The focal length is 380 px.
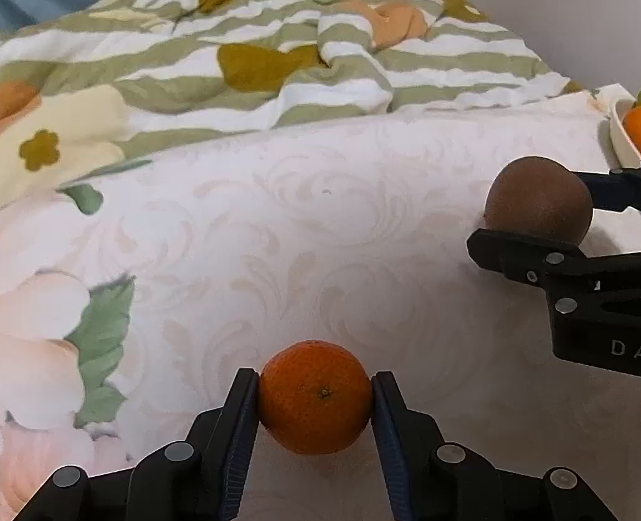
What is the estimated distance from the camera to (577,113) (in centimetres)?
30.3

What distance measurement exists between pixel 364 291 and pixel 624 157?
259mm

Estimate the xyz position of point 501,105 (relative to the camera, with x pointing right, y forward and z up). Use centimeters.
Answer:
(28.6, 52.6, 25.0)

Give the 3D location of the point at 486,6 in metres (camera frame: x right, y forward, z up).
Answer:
(0.558, 1.001, 0.869)

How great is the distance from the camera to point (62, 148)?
434mm

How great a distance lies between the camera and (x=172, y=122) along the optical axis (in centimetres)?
49.4

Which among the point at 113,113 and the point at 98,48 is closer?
the point at 113,113

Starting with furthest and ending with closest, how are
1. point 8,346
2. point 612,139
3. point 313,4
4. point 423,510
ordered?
point 313,4 → point 612,139 → point 8,346 → point 423,510

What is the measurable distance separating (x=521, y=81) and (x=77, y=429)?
0.871 metres

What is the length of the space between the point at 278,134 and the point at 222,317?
0.395 feet

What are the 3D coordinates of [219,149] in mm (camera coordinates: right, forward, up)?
(-58, 209, 65)

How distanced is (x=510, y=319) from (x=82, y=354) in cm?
19.4

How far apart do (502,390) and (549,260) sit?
6.1 cm

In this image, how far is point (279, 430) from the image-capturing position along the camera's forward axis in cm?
10.3

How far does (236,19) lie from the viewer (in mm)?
713

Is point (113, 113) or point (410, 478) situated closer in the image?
point (410, 478)

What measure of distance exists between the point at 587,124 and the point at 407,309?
11.25 inches

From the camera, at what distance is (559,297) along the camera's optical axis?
0.352ft

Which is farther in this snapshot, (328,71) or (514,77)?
(514,77)

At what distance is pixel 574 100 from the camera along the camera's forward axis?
323 mm

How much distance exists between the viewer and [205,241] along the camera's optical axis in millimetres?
173

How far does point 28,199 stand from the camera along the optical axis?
18.4 cm

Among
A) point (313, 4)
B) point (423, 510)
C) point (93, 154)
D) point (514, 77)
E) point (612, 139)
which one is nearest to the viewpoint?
point (423, 510)
